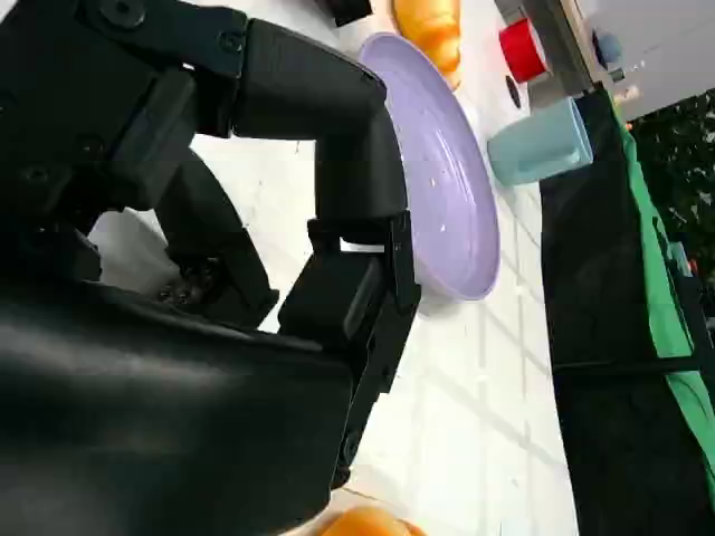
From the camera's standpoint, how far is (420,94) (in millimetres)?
362

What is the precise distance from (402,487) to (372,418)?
4.3 centimetres

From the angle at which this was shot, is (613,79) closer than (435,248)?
No

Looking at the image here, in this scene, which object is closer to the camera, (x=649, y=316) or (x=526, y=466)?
(x=526, y=466)

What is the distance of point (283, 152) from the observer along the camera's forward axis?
23.0cm

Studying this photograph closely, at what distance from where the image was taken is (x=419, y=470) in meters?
0.252

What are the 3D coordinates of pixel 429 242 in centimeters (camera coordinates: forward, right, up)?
(31.7, 5.2, 2.1)

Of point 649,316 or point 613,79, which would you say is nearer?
point 649,316

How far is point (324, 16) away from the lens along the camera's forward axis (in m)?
0.293

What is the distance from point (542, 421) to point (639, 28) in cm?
228.4

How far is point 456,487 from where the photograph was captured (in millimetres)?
278

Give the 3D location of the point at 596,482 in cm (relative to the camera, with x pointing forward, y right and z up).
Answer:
(71.1, 39.0, -34.7)

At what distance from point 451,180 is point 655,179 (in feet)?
14.345

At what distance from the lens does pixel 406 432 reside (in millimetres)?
251

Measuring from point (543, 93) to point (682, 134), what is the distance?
2.660 meters

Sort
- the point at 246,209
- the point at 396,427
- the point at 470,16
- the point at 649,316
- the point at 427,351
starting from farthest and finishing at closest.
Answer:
the point at 649,316 → the point at 470,16 → the point at 427,351 → the point at 396,427 → the point at 246,209

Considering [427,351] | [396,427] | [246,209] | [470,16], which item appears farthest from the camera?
[470,16]

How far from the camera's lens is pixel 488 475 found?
315mm

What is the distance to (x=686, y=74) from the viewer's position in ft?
7.041

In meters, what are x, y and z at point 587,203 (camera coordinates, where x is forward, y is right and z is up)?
(0.943, 0.495, 0.148)

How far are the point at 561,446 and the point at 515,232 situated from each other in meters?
0.237

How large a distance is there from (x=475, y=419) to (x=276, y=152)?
0.768 feet

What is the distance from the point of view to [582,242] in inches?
35.49
